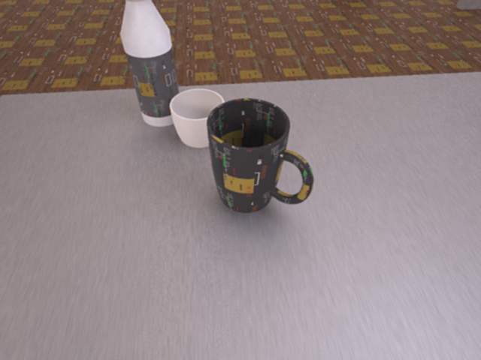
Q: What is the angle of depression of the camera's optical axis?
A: around 48 deg
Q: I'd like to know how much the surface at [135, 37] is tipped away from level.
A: around 66 deg
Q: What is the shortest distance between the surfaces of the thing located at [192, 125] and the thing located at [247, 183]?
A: around 4.7 centimeters
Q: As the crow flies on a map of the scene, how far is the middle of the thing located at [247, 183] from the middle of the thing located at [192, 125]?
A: around 11.5 centimeters
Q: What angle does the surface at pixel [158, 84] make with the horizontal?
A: around 90 deg
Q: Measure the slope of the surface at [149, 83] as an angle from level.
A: around 90 deg
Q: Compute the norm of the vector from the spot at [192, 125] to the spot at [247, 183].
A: around 12.1 centimeters
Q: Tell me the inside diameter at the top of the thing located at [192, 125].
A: around 6.2 centimeters
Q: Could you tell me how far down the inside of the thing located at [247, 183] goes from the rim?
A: around 8.9 centimeters
